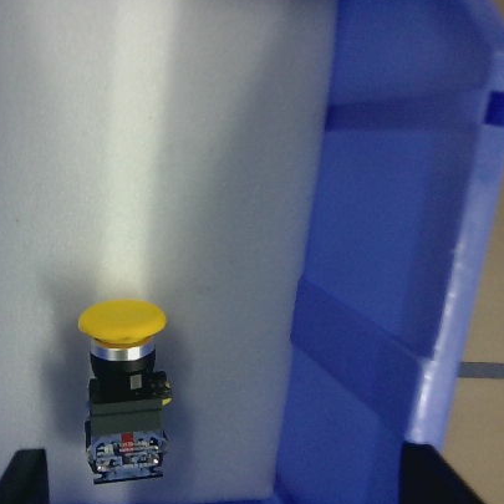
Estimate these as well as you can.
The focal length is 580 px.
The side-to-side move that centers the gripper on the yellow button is three centimetres left.
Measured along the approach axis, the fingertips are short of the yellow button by ten centimetres.
